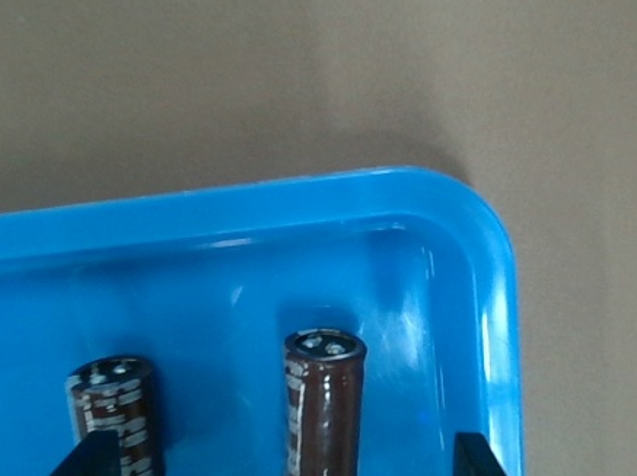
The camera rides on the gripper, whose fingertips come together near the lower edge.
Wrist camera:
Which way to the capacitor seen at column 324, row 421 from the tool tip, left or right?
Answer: That's right.
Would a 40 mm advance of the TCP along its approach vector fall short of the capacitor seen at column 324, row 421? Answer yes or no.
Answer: no
